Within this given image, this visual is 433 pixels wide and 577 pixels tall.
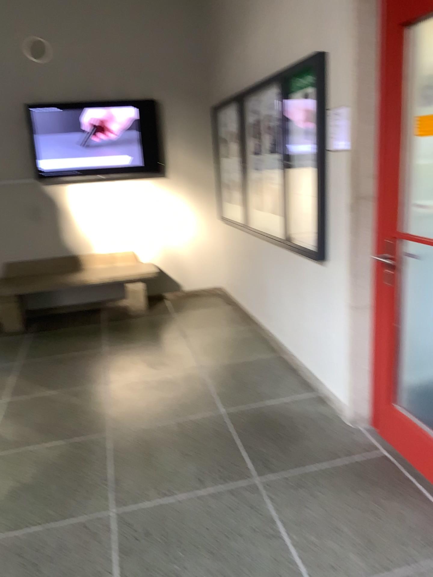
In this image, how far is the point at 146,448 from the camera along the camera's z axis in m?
2.62

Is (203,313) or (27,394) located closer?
(27,394)

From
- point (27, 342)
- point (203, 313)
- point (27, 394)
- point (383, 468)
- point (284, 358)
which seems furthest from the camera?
point (203, 313)

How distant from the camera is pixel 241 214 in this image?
4.41 meters

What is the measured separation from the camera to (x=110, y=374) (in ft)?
11.8

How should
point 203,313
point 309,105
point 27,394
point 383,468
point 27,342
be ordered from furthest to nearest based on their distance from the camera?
1. point 203,313
2. point 27,342
3. point 27,394
4. point 309,105
5. point 383,468

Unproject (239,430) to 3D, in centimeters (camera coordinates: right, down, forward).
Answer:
(12, 82, 274)

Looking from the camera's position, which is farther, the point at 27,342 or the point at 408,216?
the point at 27,342

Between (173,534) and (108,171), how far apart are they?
377 cm

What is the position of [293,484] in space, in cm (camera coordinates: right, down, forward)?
(36, 93, 227)

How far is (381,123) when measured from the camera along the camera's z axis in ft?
7.24

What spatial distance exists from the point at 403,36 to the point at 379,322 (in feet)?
4.28

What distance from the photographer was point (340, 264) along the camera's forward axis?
2.69 m

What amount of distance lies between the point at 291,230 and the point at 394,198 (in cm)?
113

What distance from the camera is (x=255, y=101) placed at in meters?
3.69

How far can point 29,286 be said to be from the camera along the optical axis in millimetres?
4691

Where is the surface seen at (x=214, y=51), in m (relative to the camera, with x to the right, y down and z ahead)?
(-0.03, -2.41, 4.94)

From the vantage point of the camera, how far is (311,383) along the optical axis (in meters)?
3.24

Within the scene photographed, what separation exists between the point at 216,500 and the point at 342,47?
227 centimetres

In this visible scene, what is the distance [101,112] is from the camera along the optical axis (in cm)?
480

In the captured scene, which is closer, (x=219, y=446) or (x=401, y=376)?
(x=401, y=376)

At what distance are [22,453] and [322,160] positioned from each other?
2.34 m

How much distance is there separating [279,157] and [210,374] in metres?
1.61
